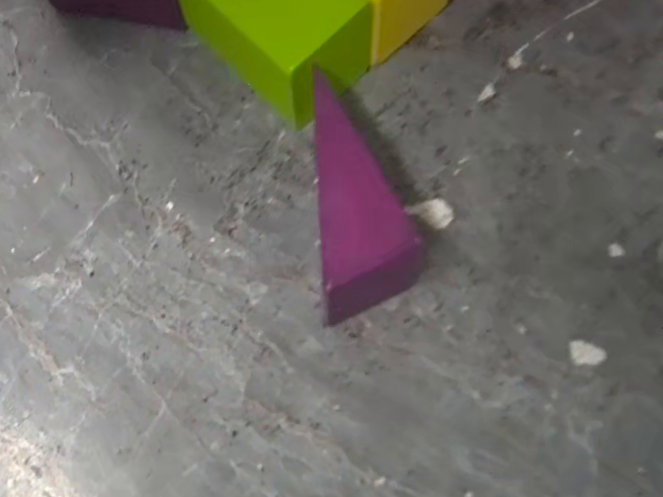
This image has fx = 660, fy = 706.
Q: How far into the scene is pixel column 429, row 151, counting from the camera?
A: 8.5 inches
Q: What's the spatial distance between pixel column 330, row 390 and pixel column 495, row 261?
A: 2.2 inches
Q: What's the camera's distance to pixel column 653, row 358?
A: 7.6 inches
Q: For pixel column 198, row 58 and pixel column 495, row 261, which is farther from the camera?
A: Pixel column 198, row 58
